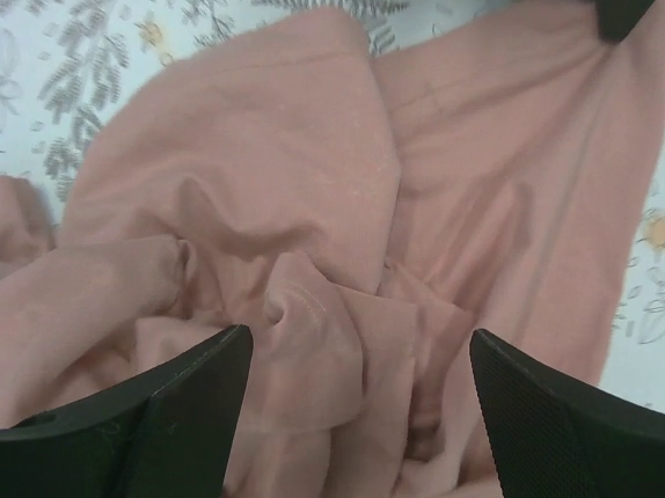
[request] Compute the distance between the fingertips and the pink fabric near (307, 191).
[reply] About 2.9 inches.
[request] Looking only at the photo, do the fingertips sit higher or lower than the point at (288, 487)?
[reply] Higher.
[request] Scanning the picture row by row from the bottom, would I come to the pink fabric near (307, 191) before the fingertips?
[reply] No.
